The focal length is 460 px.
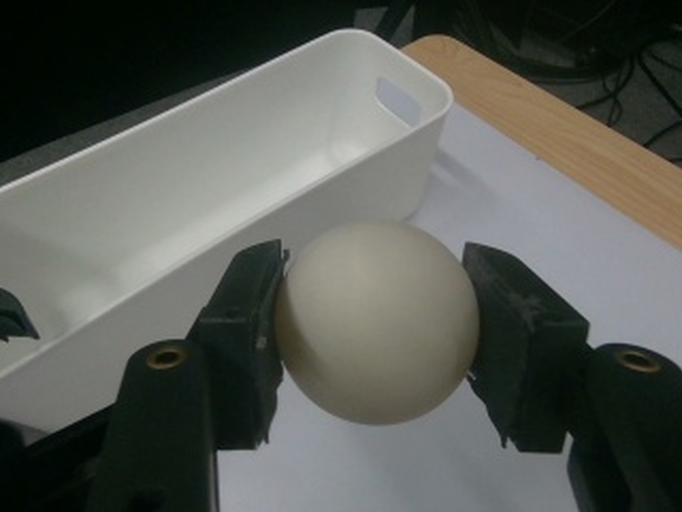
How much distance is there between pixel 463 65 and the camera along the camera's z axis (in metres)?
0.465

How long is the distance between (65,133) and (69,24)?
28.6 centimetres

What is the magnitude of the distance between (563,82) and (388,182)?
1446mm

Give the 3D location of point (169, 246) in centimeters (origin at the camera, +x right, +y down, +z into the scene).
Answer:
(-11.6, -0.6, 31.0)

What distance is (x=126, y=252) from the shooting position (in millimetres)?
295

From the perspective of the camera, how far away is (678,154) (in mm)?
1258

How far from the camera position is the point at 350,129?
34.2 centimetres

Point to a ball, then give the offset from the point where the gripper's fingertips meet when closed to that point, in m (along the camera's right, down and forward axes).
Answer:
(376, 325), offset (0.001, 0.005, -0.034)

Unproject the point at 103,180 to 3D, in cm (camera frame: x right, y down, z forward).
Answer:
(-13.0, -4.1, 24.8)

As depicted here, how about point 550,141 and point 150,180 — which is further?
point 550,141

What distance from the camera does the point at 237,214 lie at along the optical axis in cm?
32.8

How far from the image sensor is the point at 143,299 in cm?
19.3

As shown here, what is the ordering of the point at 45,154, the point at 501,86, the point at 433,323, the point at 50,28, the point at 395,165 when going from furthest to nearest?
1. the point at 45,154
2. the point at 50,28
3. the point at 501,86
4. the point at 395,165
5. the point at 433,323

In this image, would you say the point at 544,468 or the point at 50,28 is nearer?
the point at 544,468

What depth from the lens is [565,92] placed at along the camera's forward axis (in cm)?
141.7

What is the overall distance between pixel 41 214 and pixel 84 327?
0.314ft

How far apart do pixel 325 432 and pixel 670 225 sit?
29.3cm

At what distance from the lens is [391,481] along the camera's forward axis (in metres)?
0.232
